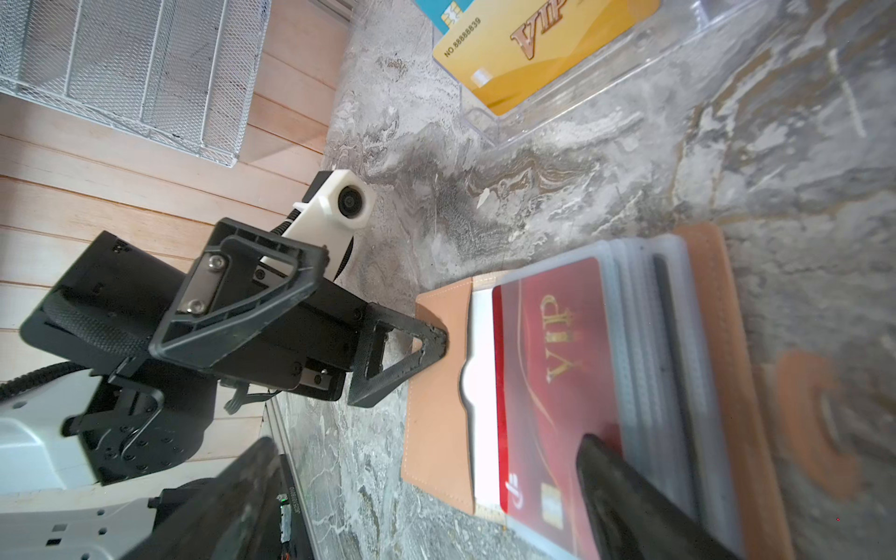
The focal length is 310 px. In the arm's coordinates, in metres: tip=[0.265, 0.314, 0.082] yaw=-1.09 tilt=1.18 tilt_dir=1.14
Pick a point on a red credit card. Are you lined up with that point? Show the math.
Red credit card: pixel (552, 337)
Where the gripper would land, going straight down: (523, 440)
Gap right in the picture ≈ 0.020 m
Gap up in the picture ≈ 0.034 m
Picture right, in the arm's axes = (cos(yaw), sin(yaw)) = (cos(-1.09), sin(-1.09)) = (0.462, -0.887)
Picture up, in the arm's axes = (-sin(yaw), cos(yaw)) = (0.887, 0.462)
Move = gap right × picture right + gap up × picture up = 0.020 × (0.462, -0.887) + 0.034 × (0.887, 0.462) = (0.039, -0.002) m
New position = tip + move = (0.265, 0.314) + (0.039, -0.002) = (0.304, 0.312) m
Distance to move = √(0.039² + (-0.002)²) = 0.039 m
Lined up (within 0.02 m)? 0.039 ≥ 0.02, so no
